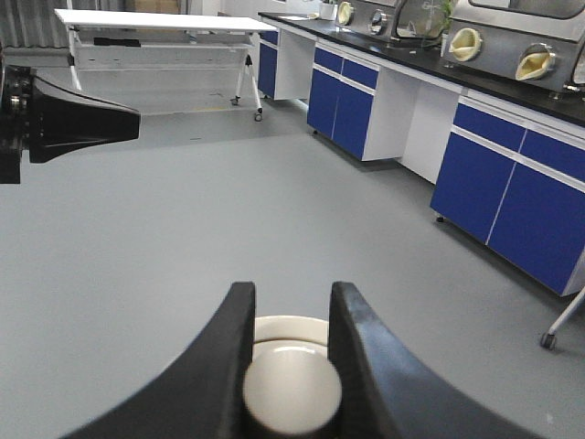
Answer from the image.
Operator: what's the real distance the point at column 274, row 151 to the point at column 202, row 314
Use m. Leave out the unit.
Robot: 1.697
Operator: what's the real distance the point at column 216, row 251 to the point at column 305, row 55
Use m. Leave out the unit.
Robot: 2.453
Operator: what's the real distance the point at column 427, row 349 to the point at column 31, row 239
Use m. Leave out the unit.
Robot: 1.661
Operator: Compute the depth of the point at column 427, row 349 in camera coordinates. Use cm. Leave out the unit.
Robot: 157.3
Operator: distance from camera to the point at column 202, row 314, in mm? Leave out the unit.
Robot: 1623
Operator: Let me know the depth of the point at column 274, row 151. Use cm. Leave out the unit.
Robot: 312.3
